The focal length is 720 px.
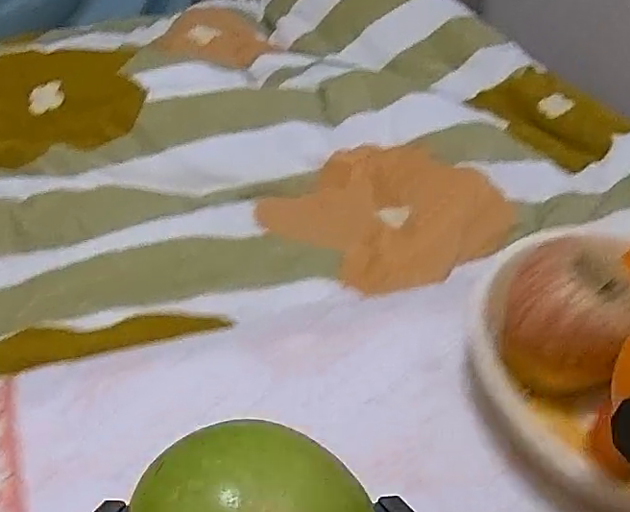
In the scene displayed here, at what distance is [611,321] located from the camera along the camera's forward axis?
0.297 m

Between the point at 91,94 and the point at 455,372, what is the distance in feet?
2.212

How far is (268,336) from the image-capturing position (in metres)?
0.366

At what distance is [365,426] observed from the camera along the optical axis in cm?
31.9

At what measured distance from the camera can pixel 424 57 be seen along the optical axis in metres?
1.090

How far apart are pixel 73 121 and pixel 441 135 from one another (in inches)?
17.71

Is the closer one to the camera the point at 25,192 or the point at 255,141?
the point at 25,192

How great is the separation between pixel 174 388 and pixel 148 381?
0.014m

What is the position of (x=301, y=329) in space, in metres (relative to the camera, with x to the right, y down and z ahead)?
(-0.007, 0.038, 0.374)

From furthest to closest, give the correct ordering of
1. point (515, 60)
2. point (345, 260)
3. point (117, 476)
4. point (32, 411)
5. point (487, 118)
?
point (515, 60)
point (487, 118)
point (345, 260)
point (32, 411)
point (117, 476)

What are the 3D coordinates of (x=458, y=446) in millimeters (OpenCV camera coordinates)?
(66, 85, 313)

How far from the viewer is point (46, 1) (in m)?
1.329

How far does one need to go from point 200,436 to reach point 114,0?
1.445m

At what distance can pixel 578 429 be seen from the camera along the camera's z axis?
31.8 centimetres

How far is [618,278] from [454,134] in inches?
22.63

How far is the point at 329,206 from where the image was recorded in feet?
2.546

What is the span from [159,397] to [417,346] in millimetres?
132

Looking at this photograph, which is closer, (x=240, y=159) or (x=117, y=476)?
(x=117, y=476)

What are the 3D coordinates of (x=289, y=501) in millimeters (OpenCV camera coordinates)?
(-4, 43, 120)

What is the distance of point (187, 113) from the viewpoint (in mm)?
838

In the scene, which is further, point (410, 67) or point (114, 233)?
point (410, 67)

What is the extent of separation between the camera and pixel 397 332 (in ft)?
1.221

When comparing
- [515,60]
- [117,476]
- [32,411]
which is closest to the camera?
[117,476]
